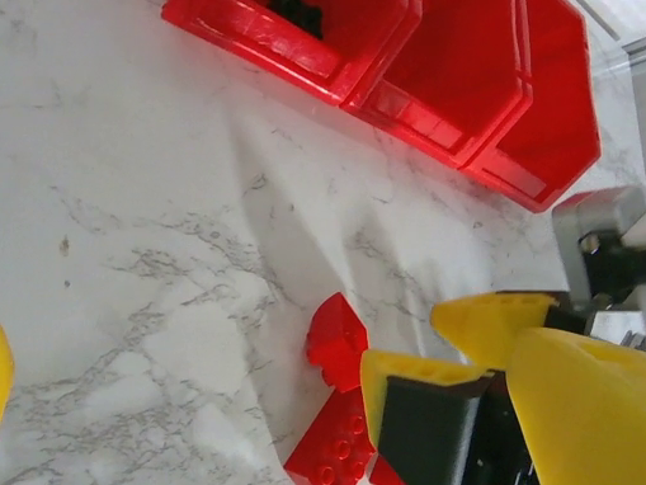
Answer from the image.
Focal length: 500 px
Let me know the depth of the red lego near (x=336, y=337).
26.4 cm from the camera.
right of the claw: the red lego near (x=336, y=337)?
Yes.
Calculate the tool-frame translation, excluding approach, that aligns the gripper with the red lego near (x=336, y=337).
Shift 4.0 cm to the right and 12.3 cm down.
